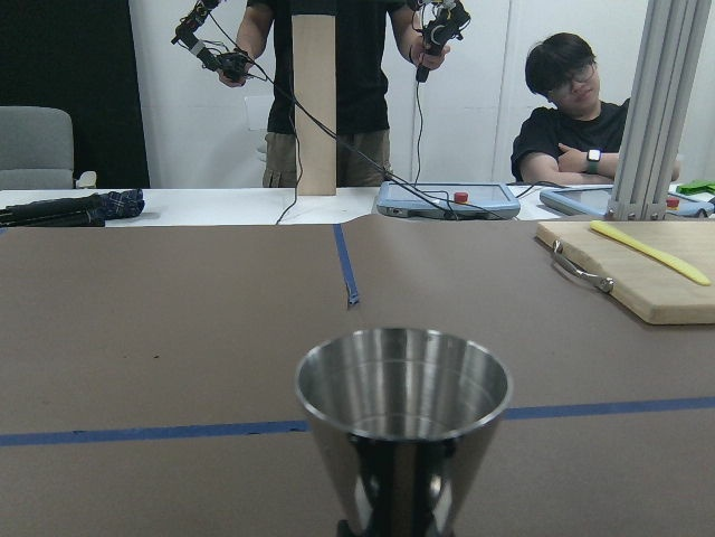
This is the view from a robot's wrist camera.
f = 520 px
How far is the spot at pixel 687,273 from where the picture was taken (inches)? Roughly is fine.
18 in or so.
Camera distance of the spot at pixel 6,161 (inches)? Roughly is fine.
Maybe 81 in.
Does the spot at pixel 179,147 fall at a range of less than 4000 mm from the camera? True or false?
true
